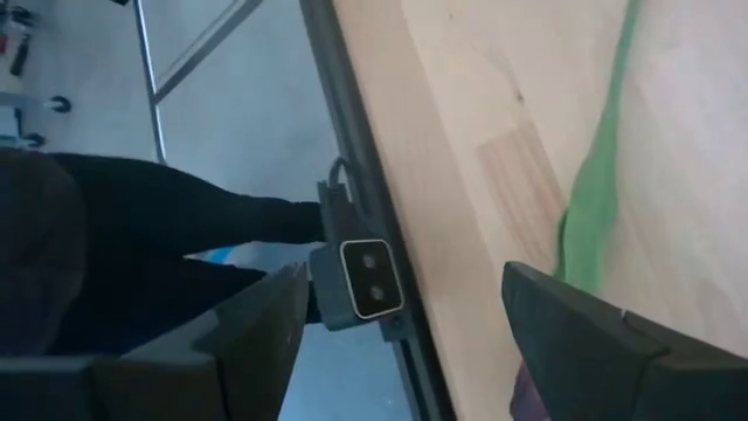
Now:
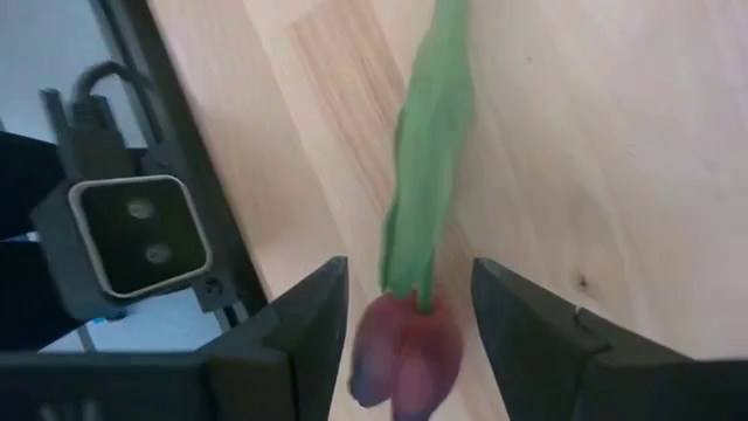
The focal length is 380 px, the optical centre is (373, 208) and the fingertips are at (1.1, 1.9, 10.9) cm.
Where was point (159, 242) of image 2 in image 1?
[378, 285]
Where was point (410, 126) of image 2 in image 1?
[574, 220]
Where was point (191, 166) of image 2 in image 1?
[391, 235]
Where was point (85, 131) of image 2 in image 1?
[337, 208]
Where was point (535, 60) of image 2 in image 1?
[666, 184]
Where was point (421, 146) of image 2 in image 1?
[585, 234]
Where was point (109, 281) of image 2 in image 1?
[357, 307]
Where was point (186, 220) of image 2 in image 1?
[390, 272]
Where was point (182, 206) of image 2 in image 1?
[388, 262]
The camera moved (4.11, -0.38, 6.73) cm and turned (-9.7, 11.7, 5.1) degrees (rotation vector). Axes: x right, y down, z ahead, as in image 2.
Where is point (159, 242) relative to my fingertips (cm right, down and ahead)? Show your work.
Match in image 1: (378, 285)
Lens distortion: small
Without the rotation = (378, 285) rotated by (9.7, -11.7, -5.1) degrees = (304, 223)
Shift in x = 304 - 159 = 145 px
Pixels from centre = 304 - 373 = -69 px
Depth = (focal length * move right - pixels from centre * move ahead) / shift = (380 * 4.11 - (-69) * 6.73) / 145 = (1561.8 - (-464.37)) / 145 = 2026.17 / 145 = 14.0 cm
Right of the camera = (x - centre x) * depth / focal length = (159 - 373) * 14.0 / 380 = -7.9 cm
Down from the camera = (y - centre y) * depth / focal length = (242 - 208) * 14.0 / 380 = 1.3 cm
Offset = (right, down, depth) - fingertips = (-7.9, 1.3, 14.0) - (1.1, 1.9, 10.9) = (-9.0, -0.6, 3.1) cm
Is that point where the fingertips would close? no
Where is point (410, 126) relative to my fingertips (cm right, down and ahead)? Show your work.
Match in image 1: (574, 220)
Lens distortion: small
Without the rotation = (574, 220) rotated by (9.7, -11.7, -5.1) degrees = (482, 143)
Shift in x = 482 - 410 = 72 px
Pixels from centre = 482 - 373 = 109 px
Depth = (focal length * move right - pixels from centre * move ahead) / shift = (380 * 4.11 - 109 * 6.73) / 72 = (1561.8 - 733.57) / 72 = 828.23 / 72 = 11.5 cm
Right of the camera = (x - centre x) * depth / focal length = (410 - 373) * 11.5 / 380 = 1.1 cm
Down from the camera = (y - centre y) * depth / focal length = (126 - 208) * 11.5 / 380 = -2.5 cm
Offset = (right, down, depth) - fingertips = (1.1, -2.5, 11.5) - (1.1, 1.9, 10.9) = (0.0, -4.4, 0.6) cm
Is that point where the fingertips would close? no
